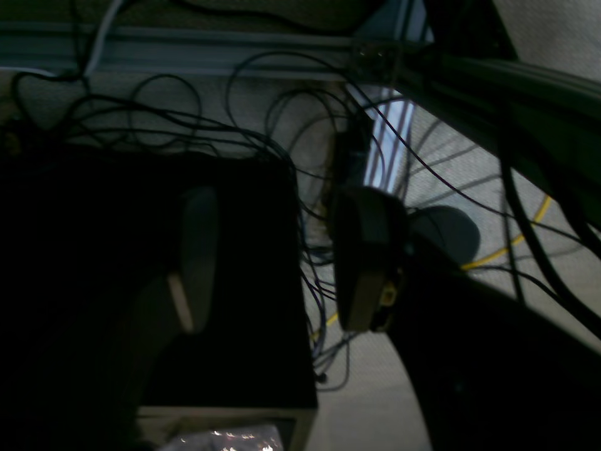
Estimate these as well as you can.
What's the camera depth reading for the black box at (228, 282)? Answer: 0.366m
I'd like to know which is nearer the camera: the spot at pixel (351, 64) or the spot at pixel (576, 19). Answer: The spot at pixel (351, 64)
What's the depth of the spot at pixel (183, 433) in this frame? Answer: 0.276m
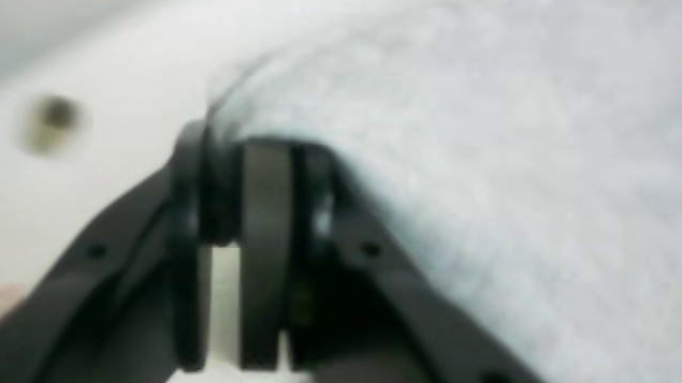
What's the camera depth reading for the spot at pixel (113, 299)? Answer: 0.075m
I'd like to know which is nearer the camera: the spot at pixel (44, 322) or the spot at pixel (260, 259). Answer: The spot at pixel (44, 322)
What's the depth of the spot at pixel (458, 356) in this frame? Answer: 0.069m
